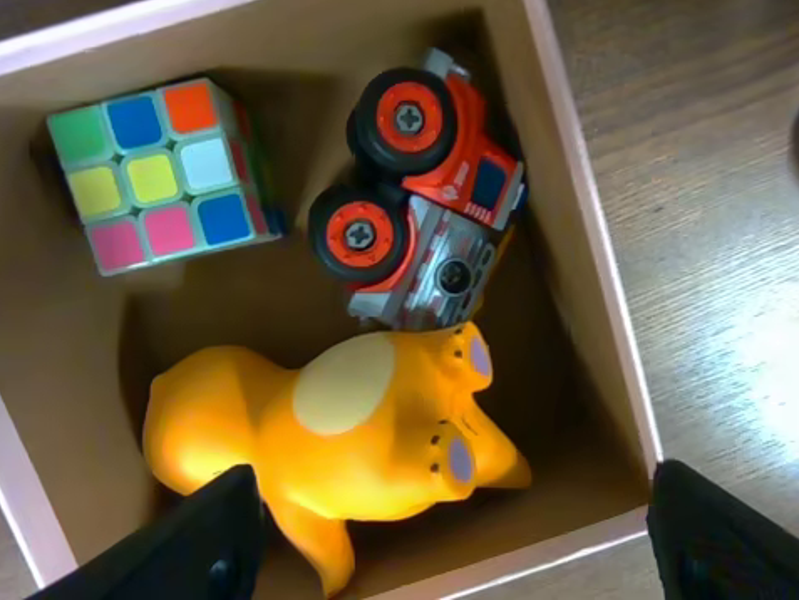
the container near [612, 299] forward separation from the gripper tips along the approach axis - 8 cm
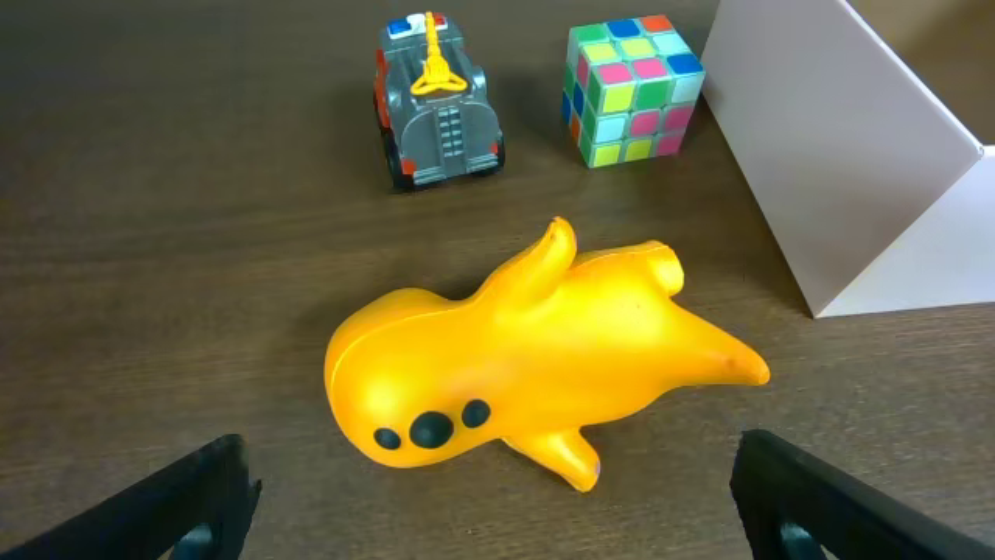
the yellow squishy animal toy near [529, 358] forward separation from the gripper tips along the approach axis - 7 cm
